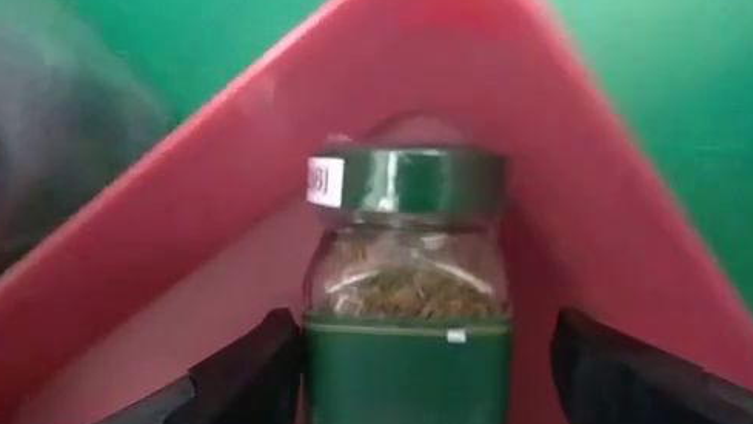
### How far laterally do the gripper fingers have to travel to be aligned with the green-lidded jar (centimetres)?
Left: 0.5 cm.

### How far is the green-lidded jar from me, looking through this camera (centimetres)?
8.6 cm.

